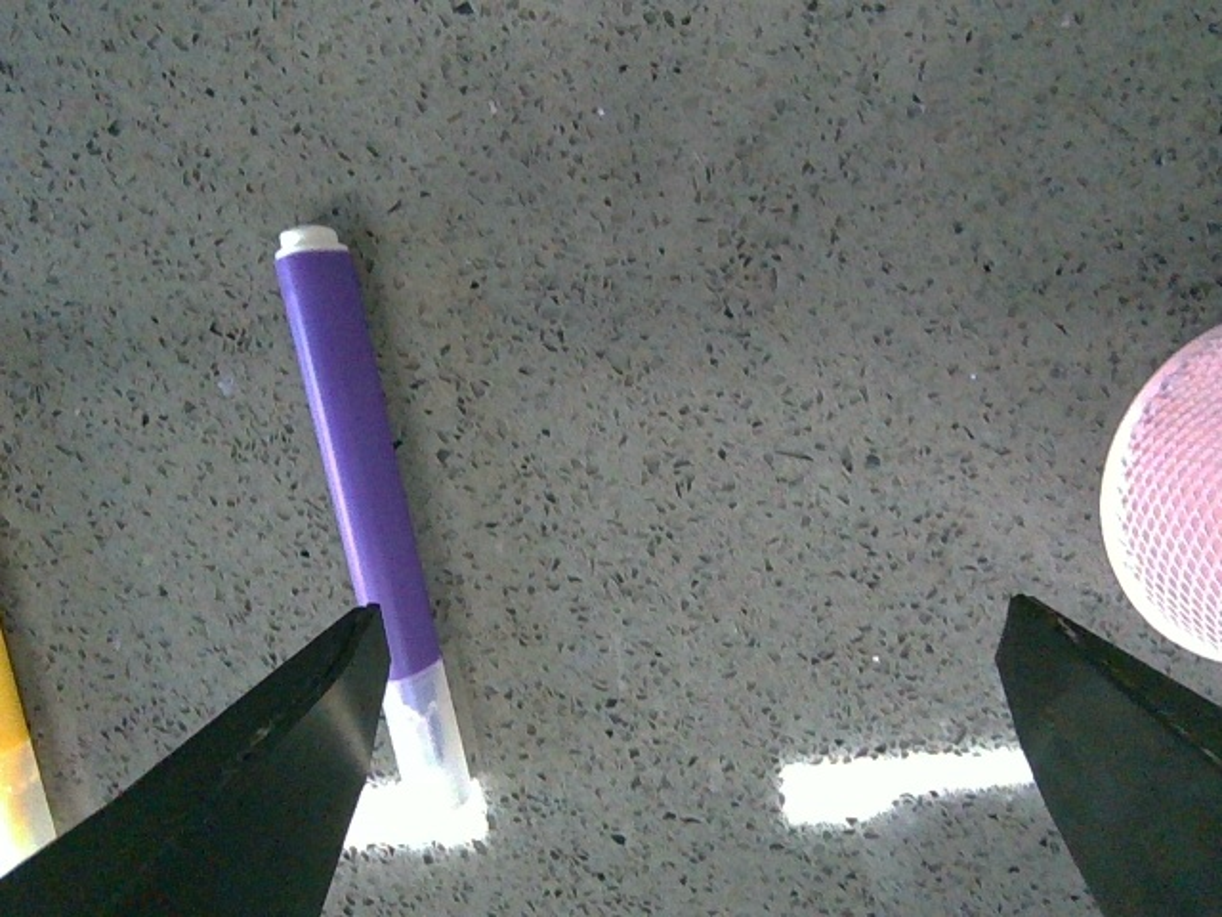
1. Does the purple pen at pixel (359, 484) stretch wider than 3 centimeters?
no
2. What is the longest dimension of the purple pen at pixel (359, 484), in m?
approx. 0.131 meters
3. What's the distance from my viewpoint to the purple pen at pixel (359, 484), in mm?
approx. 163 millimeters
